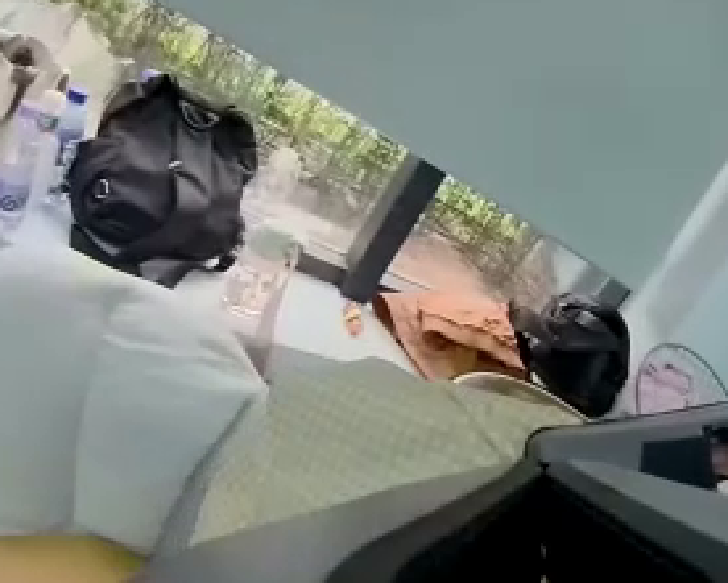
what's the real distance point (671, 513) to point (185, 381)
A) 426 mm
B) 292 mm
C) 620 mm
C
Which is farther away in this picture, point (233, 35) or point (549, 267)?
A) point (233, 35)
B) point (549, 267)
B
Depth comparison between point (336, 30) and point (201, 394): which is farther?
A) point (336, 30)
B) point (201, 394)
A
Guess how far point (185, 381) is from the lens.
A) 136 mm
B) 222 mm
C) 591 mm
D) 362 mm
C
